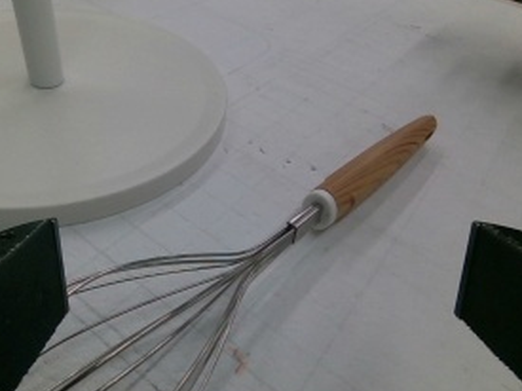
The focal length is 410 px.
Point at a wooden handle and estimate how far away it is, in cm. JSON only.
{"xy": [355, 181], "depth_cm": 19.4}
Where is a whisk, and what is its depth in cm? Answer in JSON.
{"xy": [226, 270], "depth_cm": 17.3}
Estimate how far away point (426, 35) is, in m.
0.397
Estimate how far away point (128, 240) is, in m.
0.178
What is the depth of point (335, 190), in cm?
18.4
